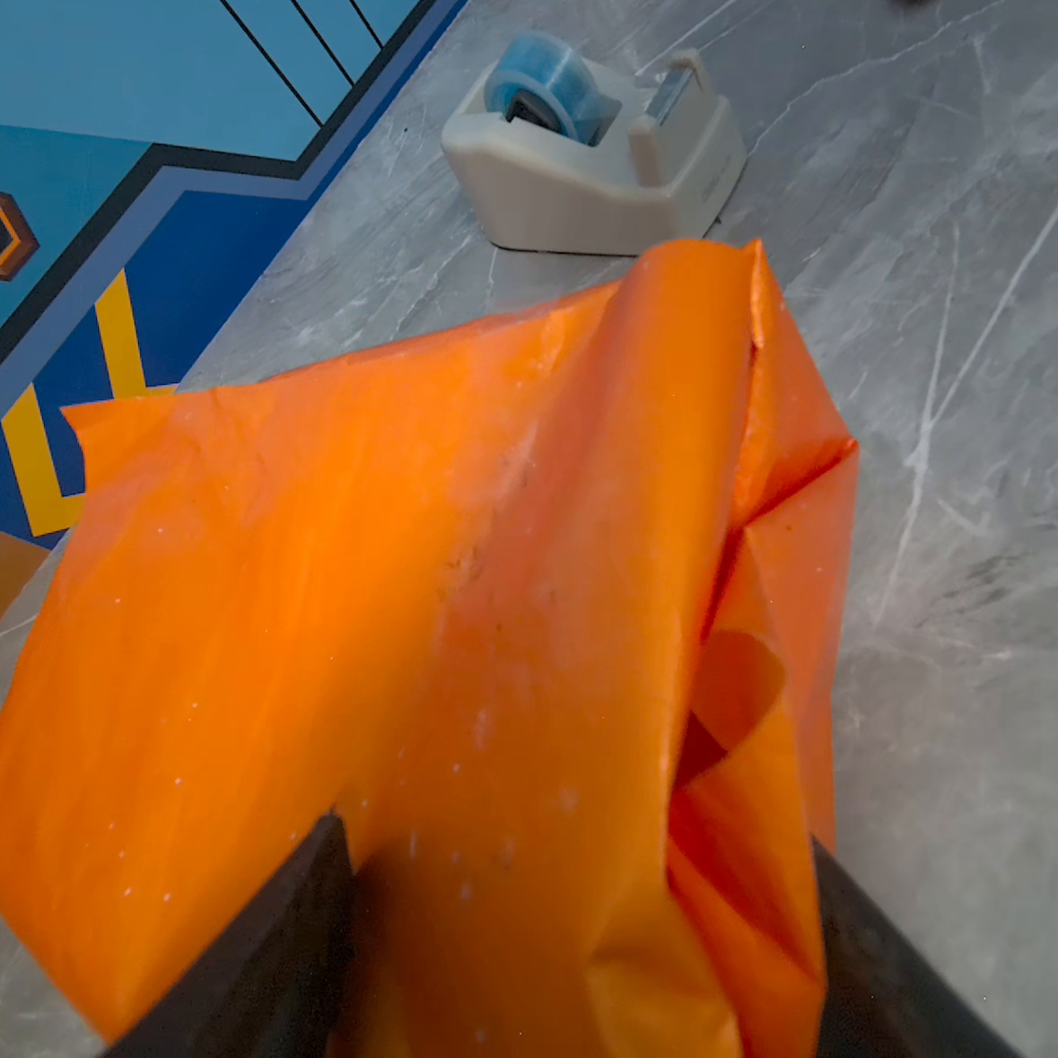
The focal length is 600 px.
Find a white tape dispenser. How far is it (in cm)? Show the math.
Location: (596, 166)
Opposite edges: (441, 136), (745, 153)
Size in the image = √((745 - 441)² + (153 - 136)²) = 304 px
Real size ≈ 12.3 cm
Distance from the camera = focal length × real size / size in the image = 600 × 12.3 / 304 = 24.3 cm
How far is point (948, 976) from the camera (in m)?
0.115
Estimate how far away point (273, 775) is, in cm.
11.1
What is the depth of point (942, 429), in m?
0.159
